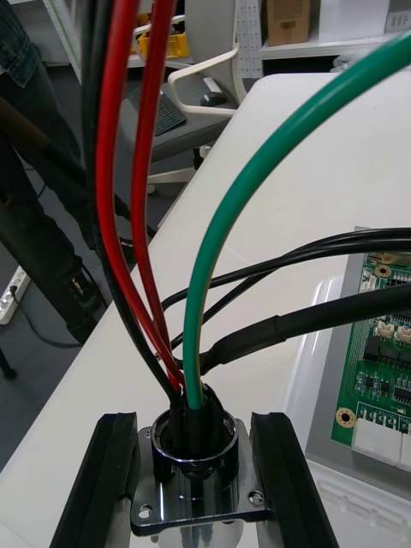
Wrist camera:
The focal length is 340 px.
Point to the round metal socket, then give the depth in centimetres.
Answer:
194,505, 8.4 cm
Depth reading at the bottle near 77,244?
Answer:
I'd need a view that shows the bottle, and this one doesn't.
